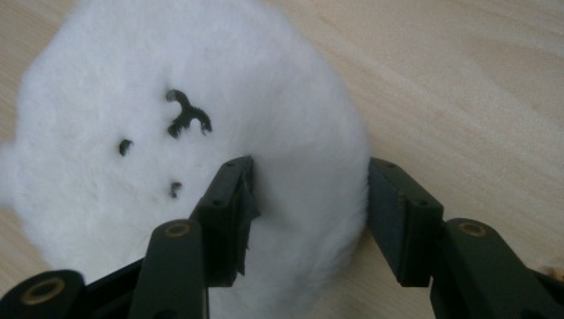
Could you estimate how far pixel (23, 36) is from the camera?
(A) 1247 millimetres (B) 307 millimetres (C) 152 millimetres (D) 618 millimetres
(C)
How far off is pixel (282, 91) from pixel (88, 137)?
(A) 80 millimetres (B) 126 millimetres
(A)
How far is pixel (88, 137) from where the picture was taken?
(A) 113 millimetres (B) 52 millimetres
(A)
